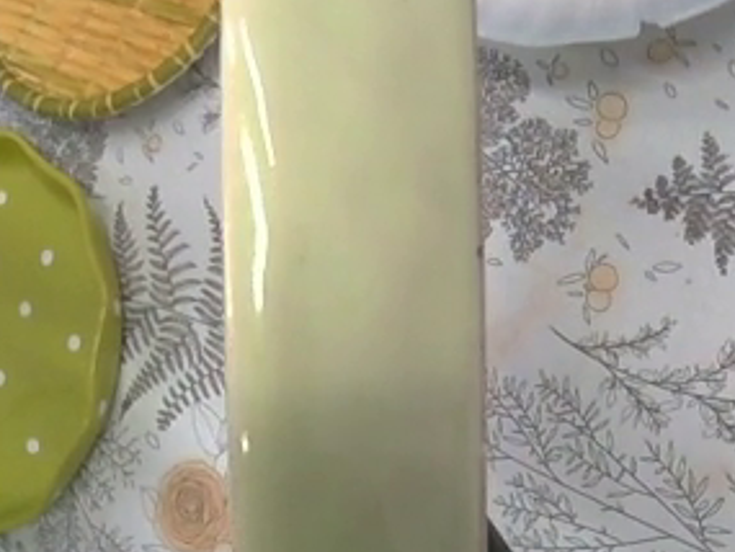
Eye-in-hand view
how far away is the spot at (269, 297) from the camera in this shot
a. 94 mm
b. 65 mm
b.
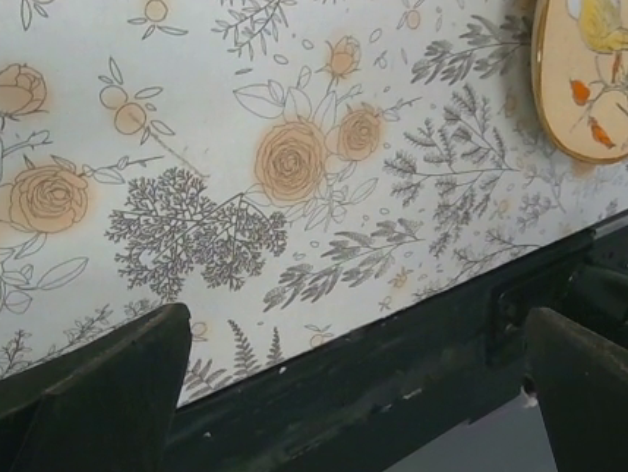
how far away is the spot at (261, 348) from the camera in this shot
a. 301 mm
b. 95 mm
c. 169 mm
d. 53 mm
a.
